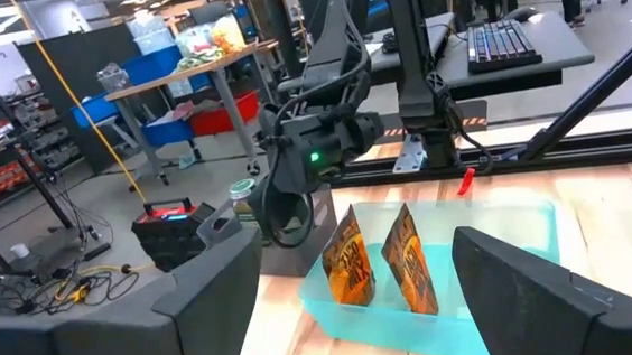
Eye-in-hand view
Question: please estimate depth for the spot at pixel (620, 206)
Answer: 44.4 cm

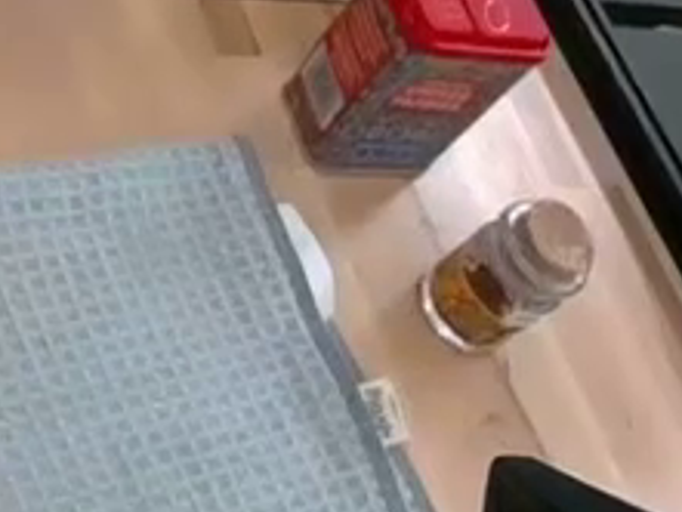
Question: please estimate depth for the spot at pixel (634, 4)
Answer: 247.1 cm

